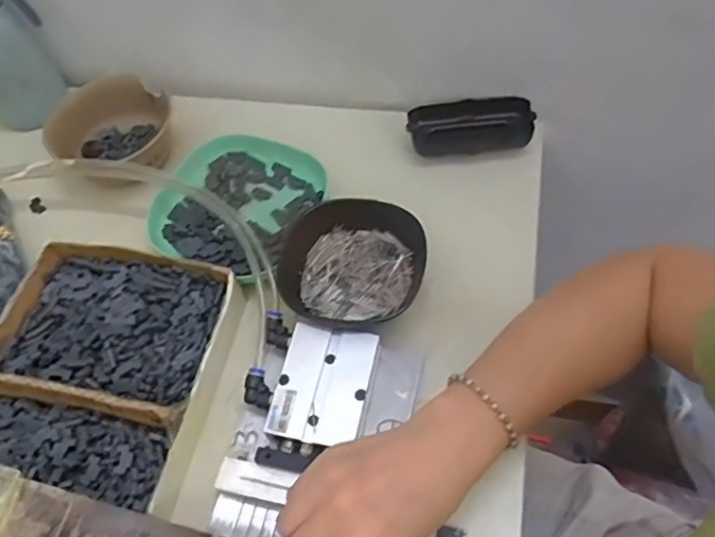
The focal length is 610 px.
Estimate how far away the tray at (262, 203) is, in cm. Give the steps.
Edges: (279, 142), (193, 260)
Real size ≈ 12.8 cm
Apparent size = √((279 − 193)² + (260 − 142)²) = 146 px
Depth = focal length × real size ÷ apparent size = 610 × 12.8 ÷ 146 = 53.5 cm
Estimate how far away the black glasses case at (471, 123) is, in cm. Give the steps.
Edges: (406, 127), (536, 118)
Real size ≈ 12.0 cm
Apparent size = √((536 − 406)² + (127 − 118)²) = 130 px
Depth = focal length × real size ÷ apparent size = 610 × 12.0 ÷ 130 = 56.3 cm
